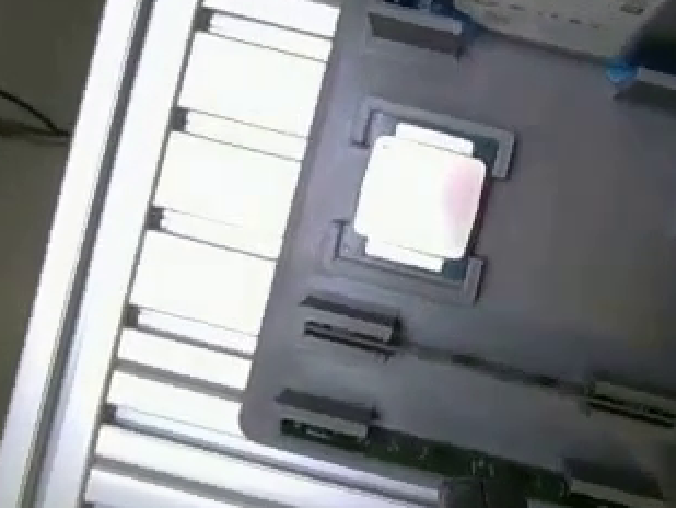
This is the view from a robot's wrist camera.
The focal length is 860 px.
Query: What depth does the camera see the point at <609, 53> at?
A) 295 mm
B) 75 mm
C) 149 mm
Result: A
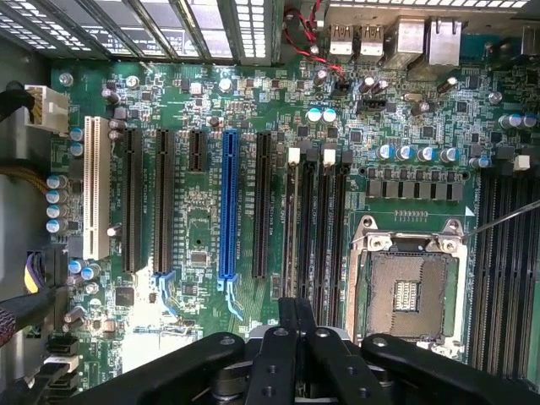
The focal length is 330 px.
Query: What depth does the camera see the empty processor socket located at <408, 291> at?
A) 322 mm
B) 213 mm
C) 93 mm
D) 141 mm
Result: B
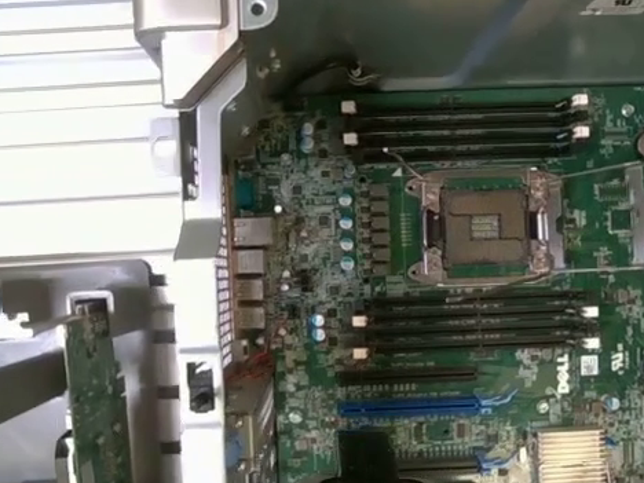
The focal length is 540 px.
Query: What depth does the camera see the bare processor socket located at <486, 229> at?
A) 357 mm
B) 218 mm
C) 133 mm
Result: A
